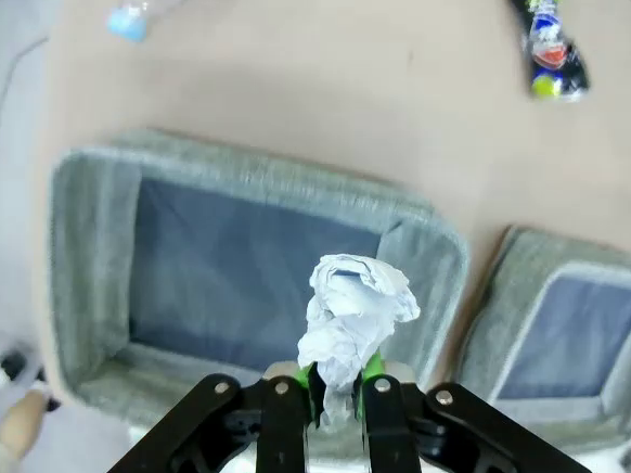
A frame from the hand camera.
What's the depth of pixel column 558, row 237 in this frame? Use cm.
roughly 32.9 cm
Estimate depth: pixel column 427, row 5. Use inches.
roughly 10.8 in
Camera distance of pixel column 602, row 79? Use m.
roughly 0.289 m
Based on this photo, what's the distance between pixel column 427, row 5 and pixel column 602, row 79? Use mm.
roughly 192 mm
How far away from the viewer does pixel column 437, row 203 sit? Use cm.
roughly 31.9 cm
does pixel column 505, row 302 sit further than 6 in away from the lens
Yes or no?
yes
